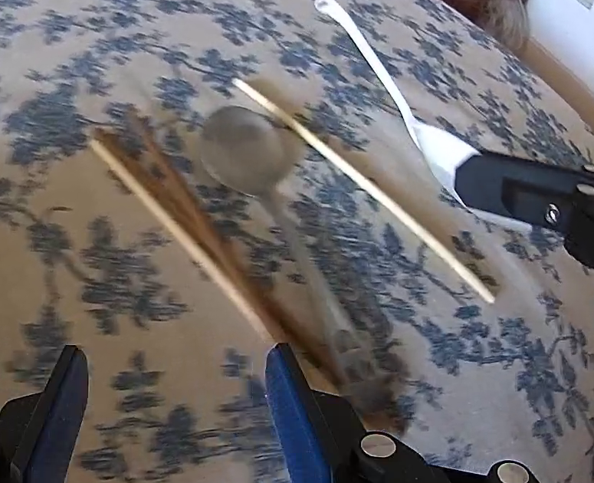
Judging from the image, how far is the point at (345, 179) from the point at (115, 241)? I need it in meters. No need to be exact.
Best guess: 0.12 m.
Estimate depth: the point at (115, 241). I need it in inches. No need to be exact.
The point at (115, 241) sits about 8 in away.
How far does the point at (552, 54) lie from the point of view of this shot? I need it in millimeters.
I'd estimate 1510 mm.
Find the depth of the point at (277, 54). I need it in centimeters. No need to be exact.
I'd estimate 31 cm.
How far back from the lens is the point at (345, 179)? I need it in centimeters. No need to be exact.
Looks like 25 cm.
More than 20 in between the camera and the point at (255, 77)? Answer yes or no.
no
